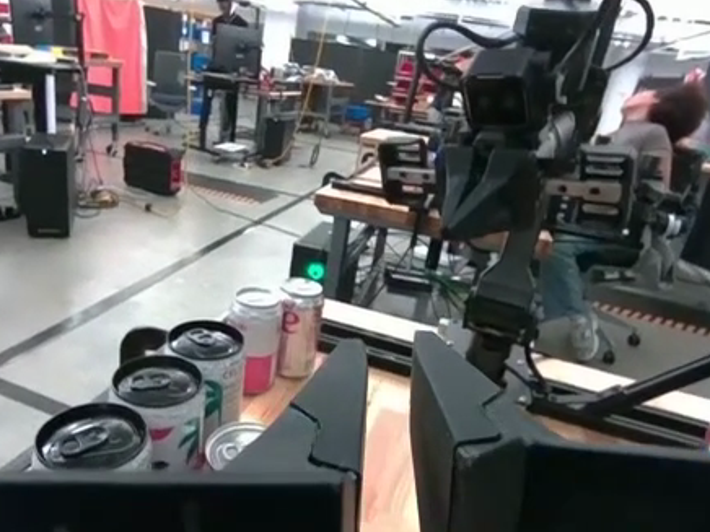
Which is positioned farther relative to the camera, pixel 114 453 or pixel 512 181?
pixel 512 181

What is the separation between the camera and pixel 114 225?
3.734m

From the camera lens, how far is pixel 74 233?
3.448 metres

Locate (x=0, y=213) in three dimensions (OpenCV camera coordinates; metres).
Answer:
(-2.423, -0.358, 3.421)

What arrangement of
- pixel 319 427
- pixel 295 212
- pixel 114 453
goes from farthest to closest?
pixel 295 212, pixel 114 453, pixel 319 427

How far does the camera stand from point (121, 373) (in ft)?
1.028

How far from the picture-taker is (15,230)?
10.947ft

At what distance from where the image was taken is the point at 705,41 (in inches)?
181.12

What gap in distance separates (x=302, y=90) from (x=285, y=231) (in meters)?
2.000

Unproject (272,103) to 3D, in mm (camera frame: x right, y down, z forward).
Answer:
(-880, -1726, 5559)

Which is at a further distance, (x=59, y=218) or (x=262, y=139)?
(x=262, y=139)

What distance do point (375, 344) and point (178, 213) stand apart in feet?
12.247

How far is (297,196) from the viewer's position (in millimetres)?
5199

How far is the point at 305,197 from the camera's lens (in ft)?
17.070

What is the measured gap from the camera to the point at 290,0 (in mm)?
5107

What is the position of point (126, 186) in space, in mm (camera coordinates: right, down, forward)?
(-2080, -725, 4648)

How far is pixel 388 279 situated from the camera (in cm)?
287.0

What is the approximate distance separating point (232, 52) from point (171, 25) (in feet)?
2.217

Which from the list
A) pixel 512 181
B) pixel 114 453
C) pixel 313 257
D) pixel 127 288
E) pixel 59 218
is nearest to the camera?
pixel 114 453

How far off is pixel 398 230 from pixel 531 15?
4.530 ft

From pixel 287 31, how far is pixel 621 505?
5.736 metres

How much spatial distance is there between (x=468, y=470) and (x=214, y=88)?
575.5 cm

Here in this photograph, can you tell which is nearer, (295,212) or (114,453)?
(114,453)
